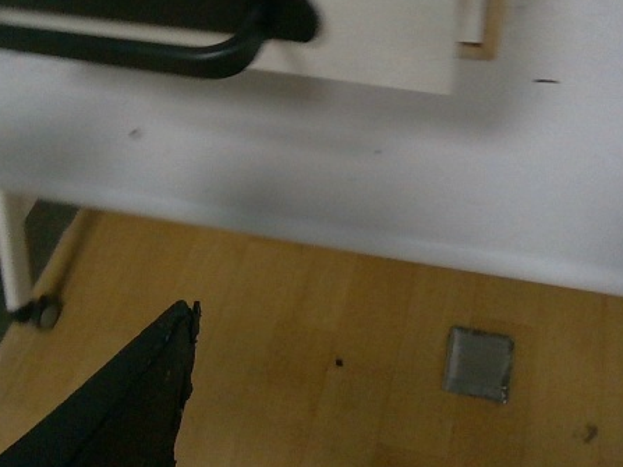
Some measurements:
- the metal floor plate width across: 4.6 inches
